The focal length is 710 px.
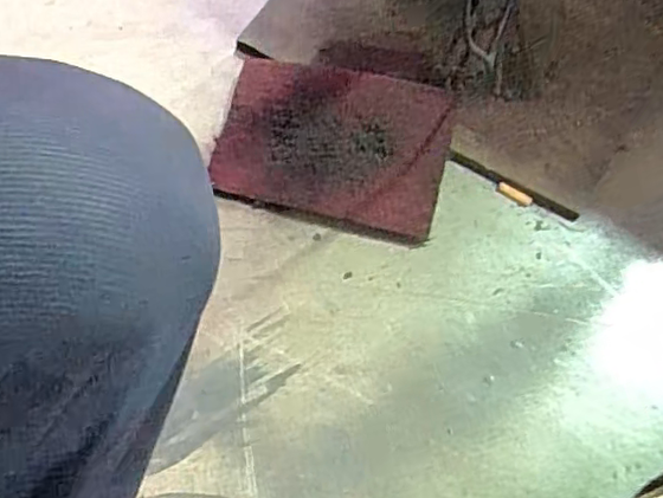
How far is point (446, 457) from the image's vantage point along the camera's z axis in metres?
0.605

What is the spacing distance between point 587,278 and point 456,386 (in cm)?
16.1

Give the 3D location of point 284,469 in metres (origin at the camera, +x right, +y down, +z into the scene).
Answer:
(-0.039, 0.184, 0.598)

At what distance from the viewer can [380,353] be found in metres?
0.640

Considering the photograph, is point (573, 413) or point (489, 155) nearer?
point (573, 413)

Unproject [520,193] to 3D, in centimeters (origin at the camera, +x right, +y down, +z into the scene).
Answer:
(18.4, -5.4, 69.7)

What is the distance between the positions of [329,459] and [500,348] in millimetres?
179

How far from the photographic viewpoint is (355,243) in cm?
68.2

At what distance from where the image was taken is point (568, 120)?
71.7cm

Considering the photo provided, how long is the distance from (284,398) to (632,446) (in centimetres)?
29.3

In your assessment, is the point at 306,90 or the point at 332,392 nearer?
the point at 332,392

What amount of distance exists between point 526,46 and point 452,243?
0.222 meters

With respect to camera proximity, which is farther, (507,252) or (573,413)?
(507,252)

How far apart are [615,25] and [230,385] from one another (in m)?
0.544

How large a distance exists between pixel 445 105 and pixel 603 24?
20.8 centimetres

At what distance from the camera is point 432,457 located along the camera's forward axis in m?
0.605

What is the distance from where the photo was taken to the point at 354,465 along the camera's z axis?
0.602 m

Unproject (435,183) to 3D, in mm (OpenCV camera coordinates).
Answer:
(100, -63, 687)

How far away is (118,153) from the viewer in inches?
9.65

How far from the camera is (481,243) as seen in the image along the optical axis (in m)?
0.676

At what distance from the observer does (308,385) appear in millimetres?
627
